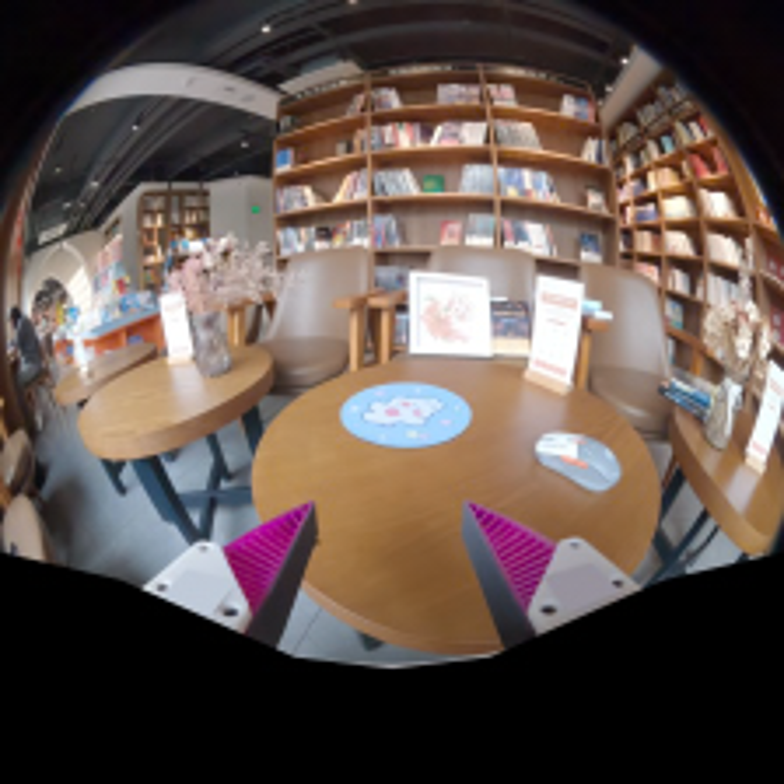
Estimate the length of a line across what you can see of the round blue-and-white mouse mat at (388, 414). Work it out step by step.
Real size ≈ 20.3 cm
Edges: (341, 414), (470, 414)
Size in pixels = 470 − 341 = 129 px
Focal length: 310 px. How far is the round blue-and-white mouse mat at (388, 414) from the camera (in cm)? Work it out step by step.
Depth = focal length × real size / size in pixels = 310 × 20.3 / 129 = 48.8 cm
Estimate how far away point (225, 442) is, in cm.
129.7
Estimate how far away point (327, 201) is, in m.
2.107
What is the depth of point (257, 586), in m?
0.078
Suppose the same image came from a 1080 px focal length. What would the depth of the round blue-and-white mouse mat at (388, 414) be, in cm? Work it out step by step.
Depth = focal length × real size / size in pixels = 1080 × 20.3 / 129 = 170.0 cm
